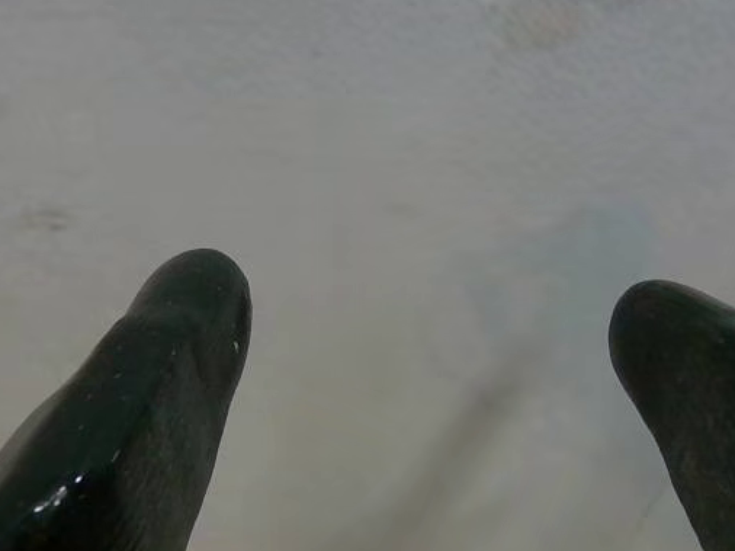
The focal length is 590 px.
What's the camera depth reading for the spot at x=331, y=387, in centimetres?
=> approx. 39.1 centimeters
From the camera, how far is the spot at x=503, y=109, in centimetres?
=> approx. 27.5 centimeters
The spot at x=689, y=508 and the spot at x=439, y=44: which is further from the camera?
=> the spot at x=439, y=44
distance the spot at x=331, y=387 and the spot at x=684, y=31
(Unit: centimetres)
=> approx. 28.2 centimeters
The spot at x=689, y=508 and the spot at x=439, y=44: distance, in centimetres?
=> approx. 21.9 centimeters
